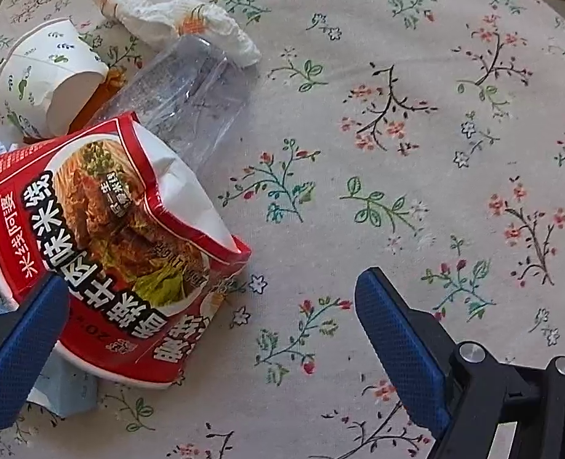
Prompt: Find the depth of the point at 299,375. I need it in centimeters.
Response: It's 17.5 centimeters away.

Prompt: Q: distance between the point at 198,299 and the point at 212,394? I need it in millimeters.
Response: The distance is about 58 millimeters.

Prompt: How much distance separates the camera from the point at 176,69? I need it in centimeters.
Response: Looks like 19.6 centimeters.

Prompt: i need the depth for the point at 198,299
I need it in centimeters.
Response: 15.7 centimeters.

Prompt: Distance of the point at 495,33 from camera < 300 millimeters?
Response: yes

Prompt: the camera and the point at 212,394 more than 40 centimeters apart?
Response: no

